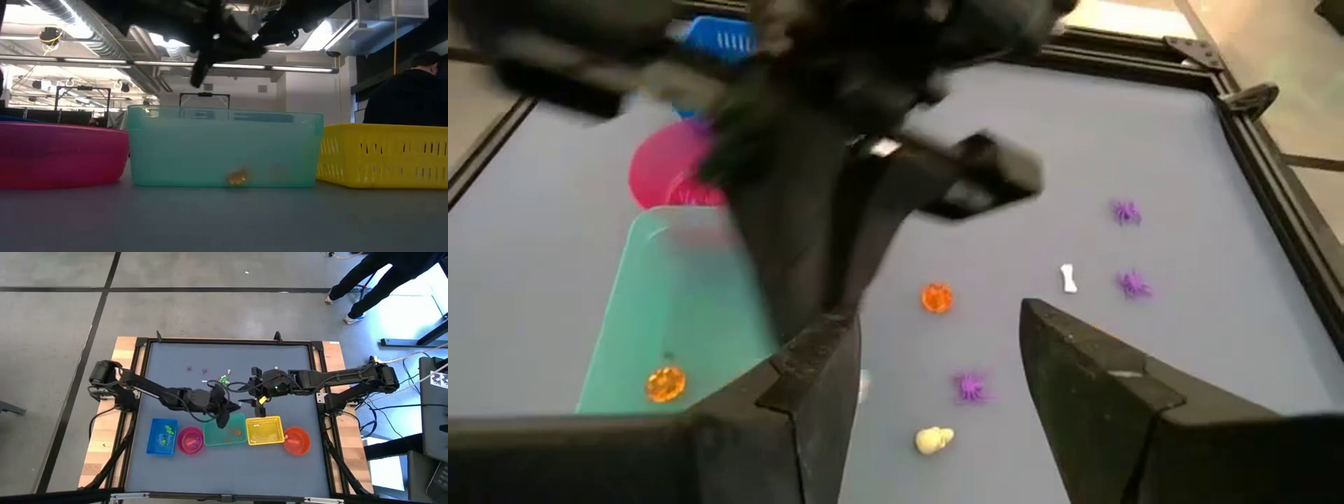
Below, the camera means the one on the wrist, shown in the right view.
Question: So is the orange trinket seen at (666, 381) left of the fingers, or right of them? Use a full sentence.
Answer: In the photo, the orange trinket seen at (666, 381) is found to the left of the gripper.

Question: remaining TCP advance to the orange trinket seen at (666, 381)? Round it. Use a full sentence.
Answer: The axial distance from the jaws to the orange trinket seen at (666, 381) is 15 centimetres.

